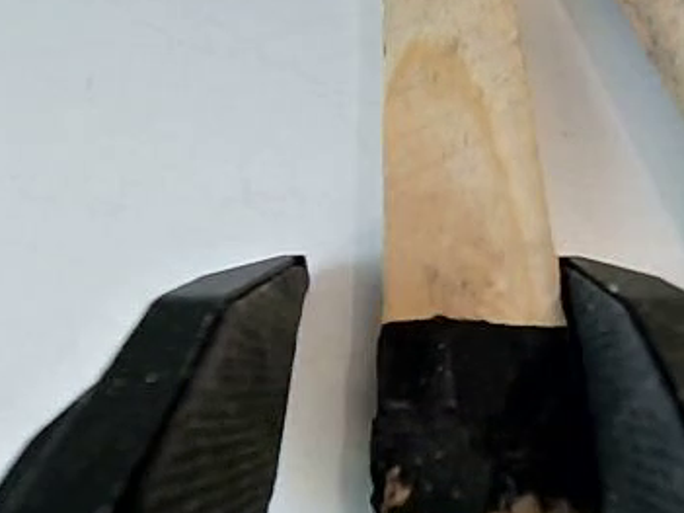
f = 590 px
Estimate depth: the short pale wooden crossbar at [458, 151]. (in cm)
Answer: 9.8 centimetres or so.
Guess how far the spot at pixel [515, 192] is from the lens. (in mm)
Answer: I'd say 92 millimetres.
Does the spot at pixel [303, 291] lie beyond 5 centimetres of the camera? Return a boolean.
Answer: True
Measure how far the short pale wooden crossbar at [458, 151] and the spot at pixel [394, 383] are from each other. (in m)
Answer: It comes to 0.041 metres.
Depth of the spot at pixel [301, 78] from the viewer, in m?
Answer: Its depth is about 0.132 metres.
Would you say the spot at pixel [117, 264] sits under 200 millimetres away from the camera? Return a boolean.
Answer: True
